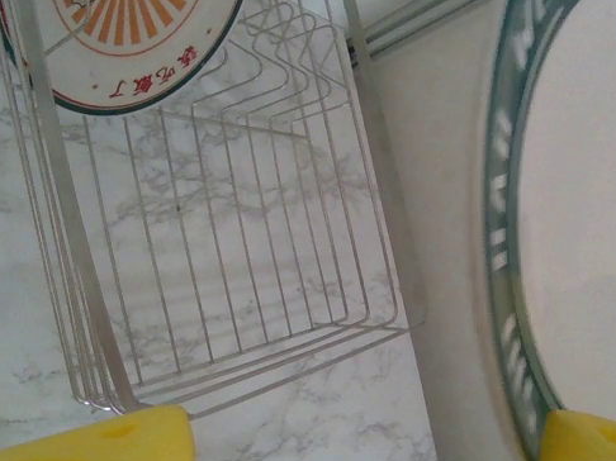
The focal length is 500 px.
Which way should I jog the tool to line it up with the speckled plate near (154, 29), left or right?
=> left
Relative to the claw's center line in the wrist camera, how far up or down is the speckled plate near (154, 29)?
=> 5.9 centimeters up
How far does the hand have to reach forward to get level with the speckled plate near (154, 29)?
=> about 25.2 centimeters
